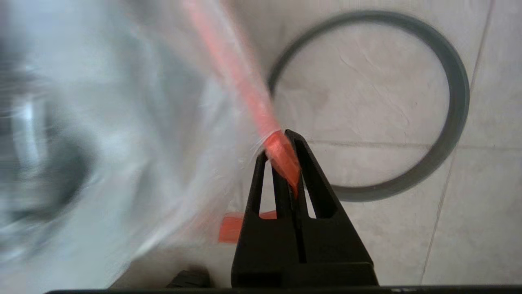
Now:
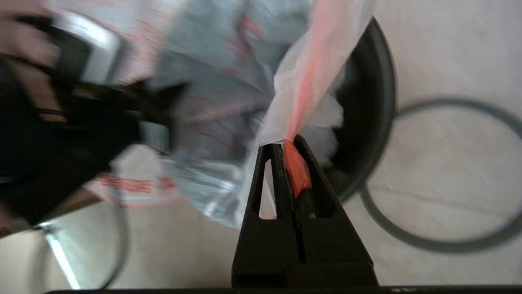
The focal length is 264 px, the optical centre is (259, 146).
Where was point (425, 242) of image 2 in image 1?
[349, 191]
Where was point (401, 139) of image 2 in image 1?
[306, 75]
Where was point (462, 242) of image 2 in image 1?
[386, 182]
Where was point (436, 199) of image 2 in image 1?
[355, 142]
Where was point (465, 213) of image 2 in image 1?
[386, 151]
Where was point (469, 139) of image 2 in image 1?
[381, 63]
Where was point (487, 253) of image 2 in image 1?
[410, 189]
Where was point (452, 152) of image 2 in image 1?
[365, 82]
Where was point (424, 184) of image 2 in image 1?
[340, 126]
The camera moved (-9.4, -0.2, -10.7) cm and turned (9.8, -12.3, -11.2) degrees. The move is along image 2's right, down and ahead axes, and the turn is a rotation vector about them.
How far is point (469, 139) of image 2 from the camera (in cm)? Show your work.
Same point in image 1: (381, 63)
Lens distortion: small
Without the rotation = (381, 63) rotated by (-9.8, 12.3, 11.2) degrees = (464, 136)
Disparity in x = 464 - 469 = -5 px, too small to triangulate
Estimated depth: about 40.1 cm
